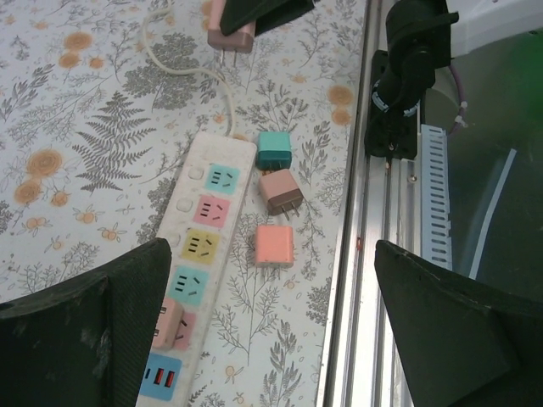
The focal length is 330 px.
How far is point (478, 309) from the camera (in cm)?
7.2
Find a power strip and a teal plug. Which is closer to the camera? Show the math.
Power strip: pixel (198, 224), depth ≈ 36.0 cm
Teal plug: pixel (274, 156), depth ≈ 41.1 cm
Comparison: 36.0 < 41.1
Closer: power strip
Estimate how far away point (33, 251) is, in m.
0.362
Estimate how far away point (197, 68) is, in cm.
48.3
